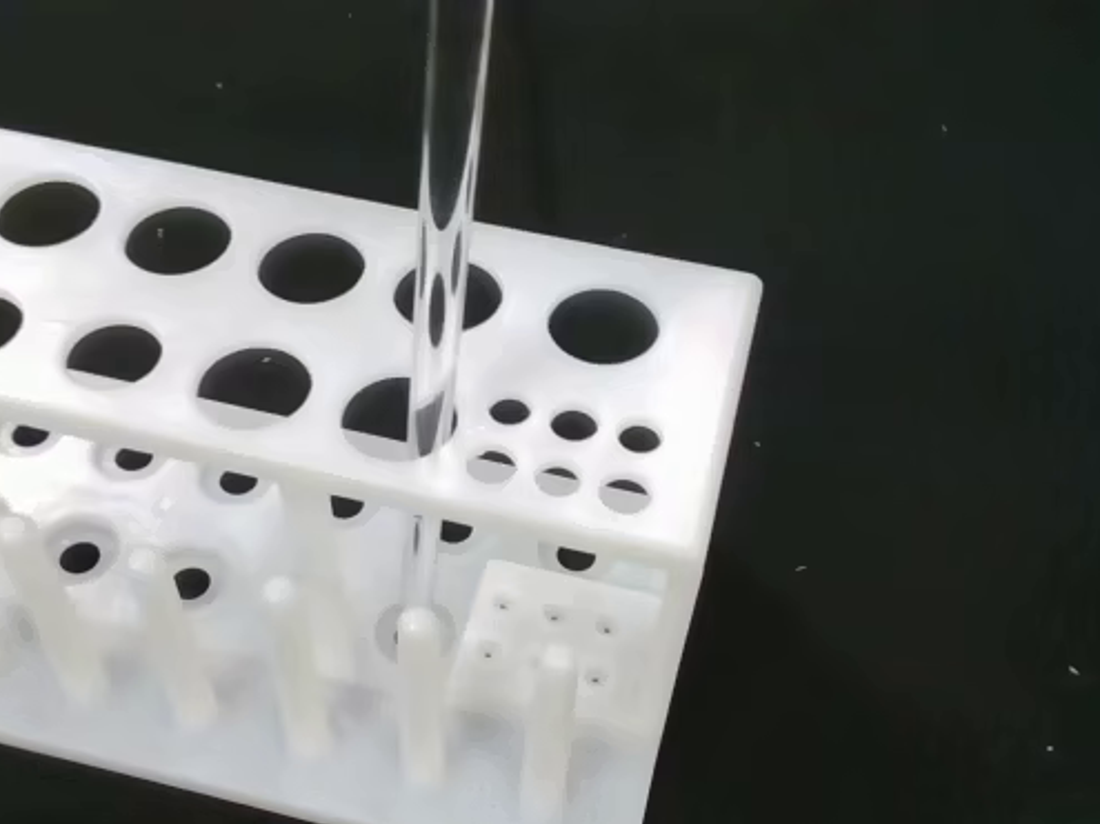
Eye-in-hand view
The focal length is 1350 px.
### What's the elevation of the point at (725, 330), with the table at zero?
3.5 in.

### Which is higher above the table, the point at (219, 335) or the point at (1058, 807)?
The point at (219, 335).

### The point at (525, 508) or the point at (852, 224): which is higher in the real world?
The point at (525, 508).

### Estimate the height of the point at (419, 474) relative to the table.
3.5 in.

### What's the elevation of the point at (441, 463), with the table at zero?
3.5 in.

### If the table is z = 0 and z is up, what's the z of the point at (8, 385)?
3.5 in.

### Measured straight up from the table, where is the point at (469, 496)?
3.5 in.

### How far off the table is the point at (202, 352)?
3.5 in.

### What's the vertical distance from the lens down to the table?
11.2 in.

